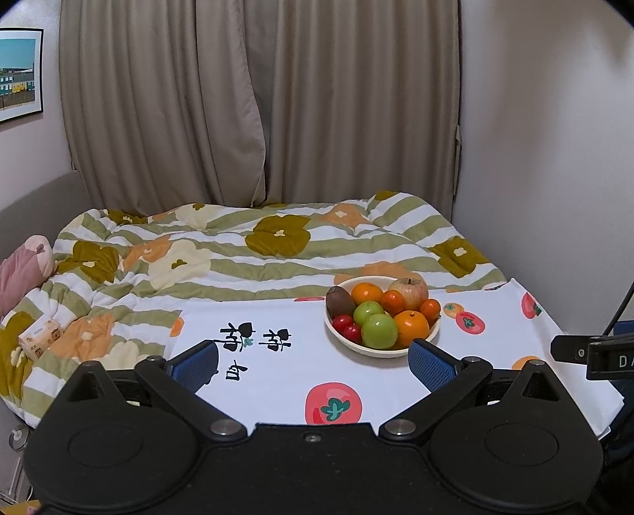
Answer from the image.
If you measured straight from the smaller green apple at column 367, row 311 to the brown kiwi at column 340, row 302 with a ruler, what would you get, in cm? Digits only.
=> 5.1
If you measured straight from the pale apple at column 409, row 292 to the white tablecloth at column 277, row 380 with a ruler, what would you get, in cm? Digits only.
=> 25.3
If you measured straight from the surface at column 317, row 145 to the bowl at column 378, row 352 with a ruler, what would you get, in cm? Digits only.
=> 123.7
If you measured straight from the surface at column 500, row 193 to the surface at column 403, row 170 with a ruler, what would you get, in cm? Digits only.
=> 56.5
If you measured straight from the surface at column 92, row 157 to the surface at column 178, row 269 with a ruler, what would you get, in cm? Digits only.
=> 103.7
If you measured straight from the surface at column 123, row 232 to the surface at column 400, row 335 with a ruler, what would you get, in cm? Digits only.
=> 130.8
